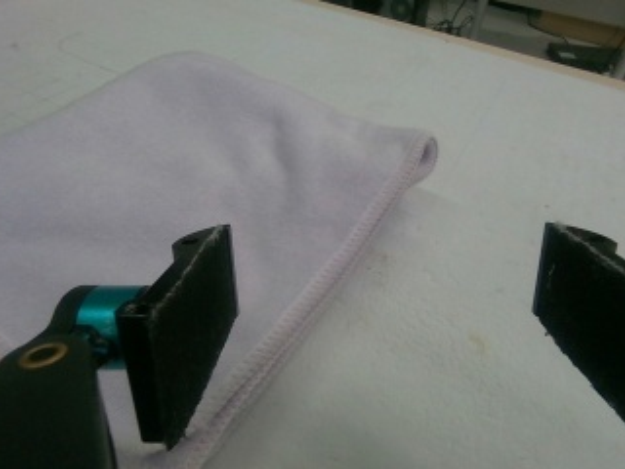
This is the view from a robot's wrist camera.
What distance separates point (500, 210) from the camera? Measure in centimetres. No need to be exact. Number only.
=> 24
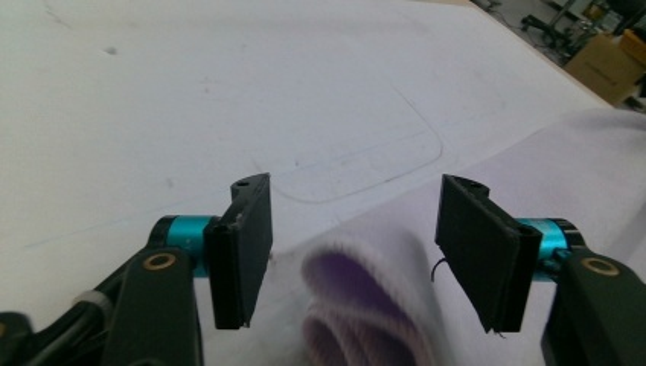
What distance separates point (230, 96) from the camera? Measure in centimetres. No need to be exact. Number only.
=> 20
